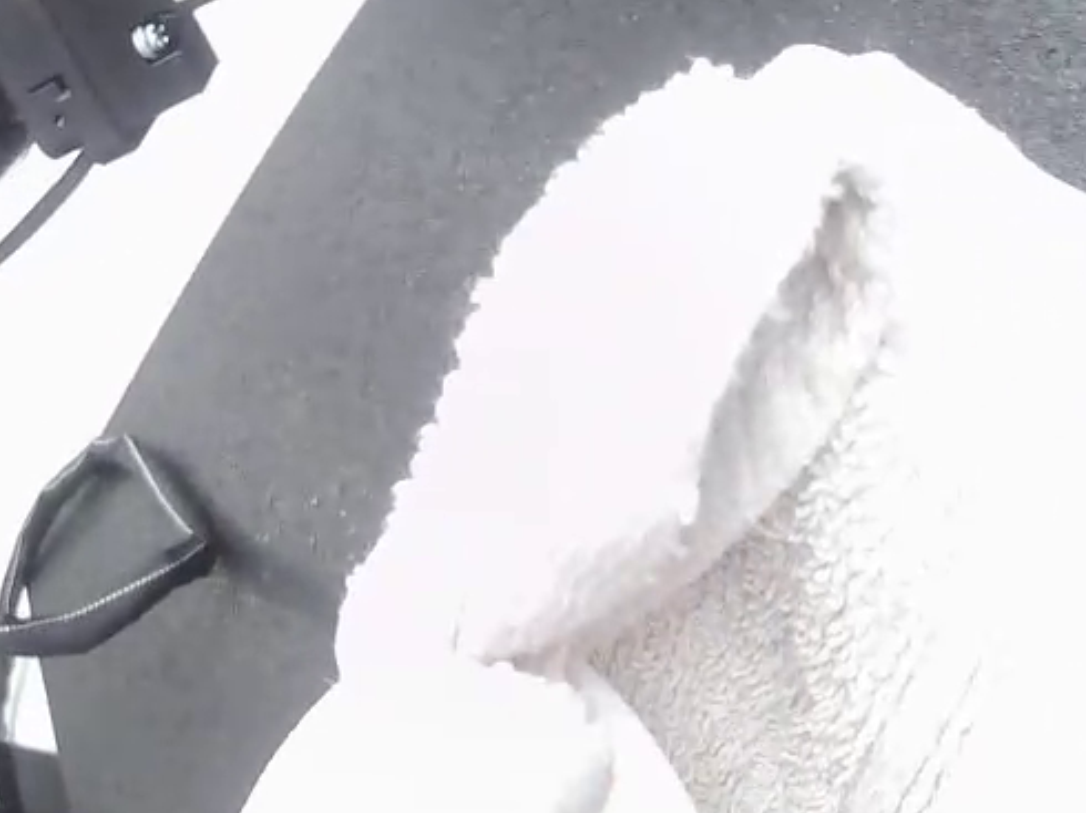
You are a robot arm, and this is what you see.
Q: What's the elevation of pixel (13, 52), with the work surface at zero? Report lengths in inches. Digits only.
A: 6.1
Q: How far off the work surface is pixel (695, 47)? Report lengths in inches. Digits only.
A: 0.0
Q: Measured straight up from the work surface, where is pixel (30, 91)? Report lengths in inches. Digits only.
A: 5.8
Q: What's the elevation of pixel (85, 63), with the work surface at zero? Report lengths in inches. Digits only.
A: 5.6
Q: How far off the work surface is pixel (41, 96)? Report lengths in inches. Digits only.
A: 5.7
